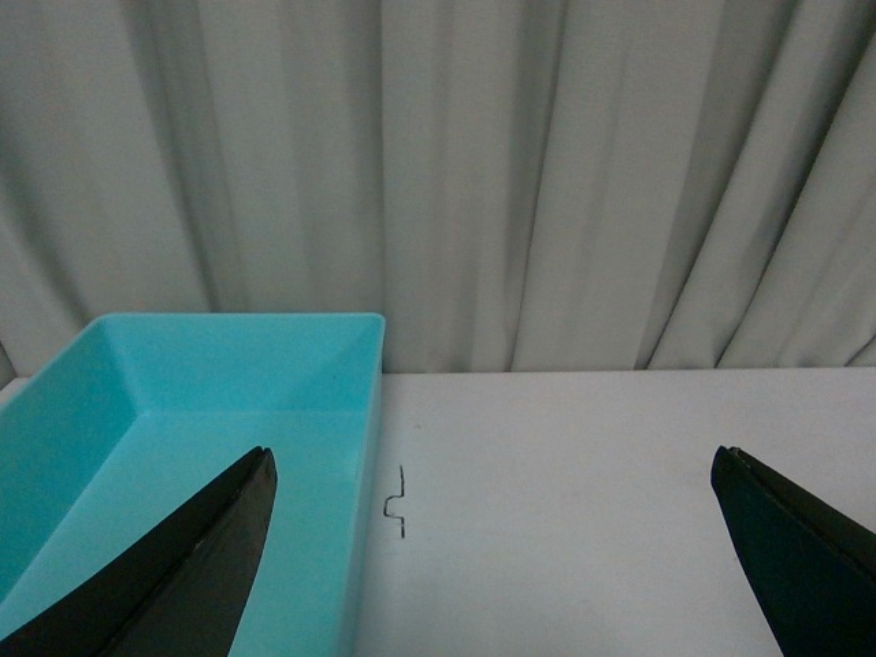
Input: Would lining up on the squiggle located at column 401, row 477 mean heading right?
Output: No.
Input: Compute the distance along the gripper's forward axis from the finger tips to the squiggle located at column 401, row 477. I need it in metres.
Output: 0.244m.
